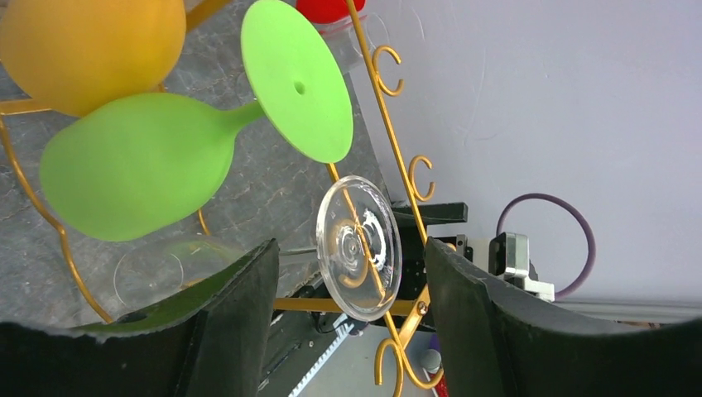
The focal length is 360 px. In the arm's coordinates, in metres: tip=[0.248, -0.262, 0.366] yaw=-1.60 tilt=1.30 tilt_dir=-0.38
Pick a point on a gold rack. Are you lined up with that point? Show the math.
Gold rack: pixel (413, 309)
Where the gripper would land if lowered straight down: (82, 273)
Error right in the picture ≈ 0.107 m
Error up in the picture ≈ -0.031 m
Picture right, in the arm's axes = (cos(yaw), sin(yaw)) = (cos(-1.60), sin(-1.60)) = (-0.029, -1.000)
Picture up, in the arm's axes = (-sin(yaw), cos(yaw)) = (1.000, -0.029)
Move = error right · picture right + error up · picture up = 0.107 · (-0.029, -1.000) + (-0.031) · (1.000, -0.029) = (-0.034, -0.106) m
Goal = tip + move = (0.248, -0.262) + (-0.034, -0.106) = (0.214, -0.368) m
Length of the move = √((-0.034)² + (-0.106)²) = 0.111 m
Lined up (within 0.02 m)? 0.111 ≥ 0.02, so no
